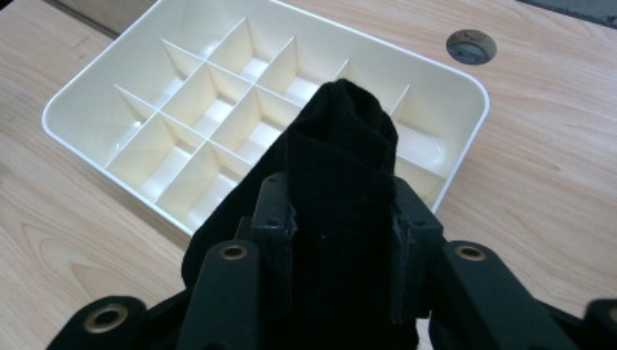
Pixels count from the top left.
3D distance between the cream divided tray at (71, 100) and the rolled black sock at (339, 168) ... 284 millimetres
the surface at (579, 333) distance to camera ... 57 millimetres
the cream divided tray at (71, 100) depth (from camera) ... 271 millimetres
